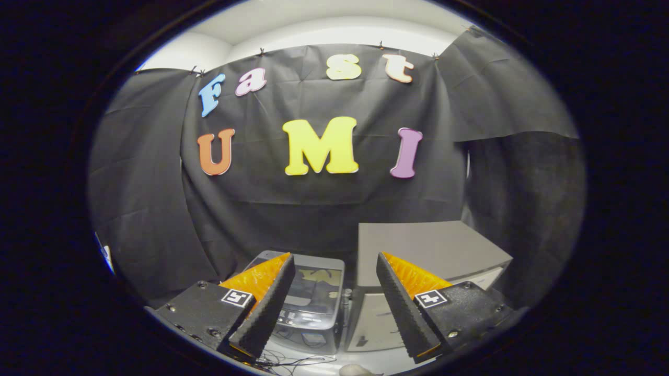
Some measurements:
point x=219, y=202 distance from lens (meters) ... 0.552
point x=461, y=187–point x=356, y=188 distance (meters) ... 0.408
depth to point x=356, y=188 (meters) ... 0.520
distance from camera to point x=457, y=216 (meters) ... 0.541
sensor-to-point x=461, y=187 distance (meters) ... 0.513
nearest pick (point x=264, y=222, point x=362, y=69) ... point x=362, y=69
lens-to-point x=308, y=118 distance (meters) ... 0.460
